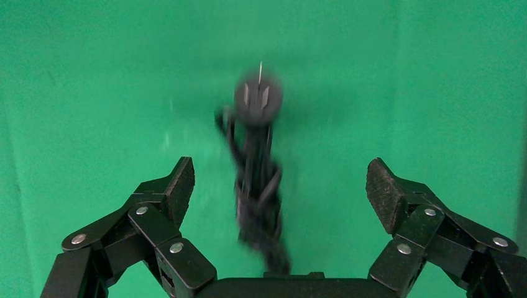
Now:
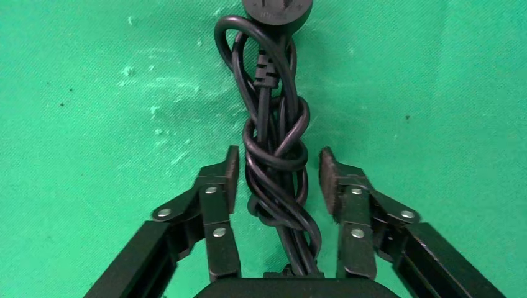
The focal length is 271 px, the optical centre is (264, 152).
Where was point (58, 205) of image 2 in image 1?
hidden
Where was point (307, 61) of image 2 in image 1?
[308, 145]
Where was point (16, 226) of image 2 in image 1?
hidden
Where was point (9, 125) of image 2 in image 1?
[94, 190]
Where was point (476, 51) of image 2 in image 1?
[425, 138]
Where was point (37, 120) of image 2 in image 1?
[114, 186]
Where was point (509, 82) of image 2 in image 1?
[450, 158]
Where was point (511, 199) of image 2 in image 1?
hidden
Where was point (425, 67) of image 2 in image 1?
[390, 148]
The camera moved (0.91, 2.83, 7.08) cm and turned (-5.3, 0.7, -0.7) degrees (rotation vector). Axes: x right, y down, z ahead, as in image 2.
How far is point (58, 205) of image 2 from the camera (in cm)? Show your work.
In image 1: hidden, so can't triangulate
Depth by eye ≈ 19.2 cm
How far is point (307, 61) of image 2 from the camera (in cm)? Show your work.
In image 1: (308, 145)
Lens distortion: small
Without the rotation = (308, 145) rotated by (5.3, -0.7, 0.7) degrees = (305, 120)
Disparity in y = 120 − 61 = 59 px
Pixels from centre = 120 − 152 = -32 px
Depth = (focal length × move down − pixels from centre × move ahead) / disparity = (271 × 2.83 − (-32) × 7.08) / 59 = (766.93 − (-226.56)) / 59 = 993.49 / 59 = 16.8 cm
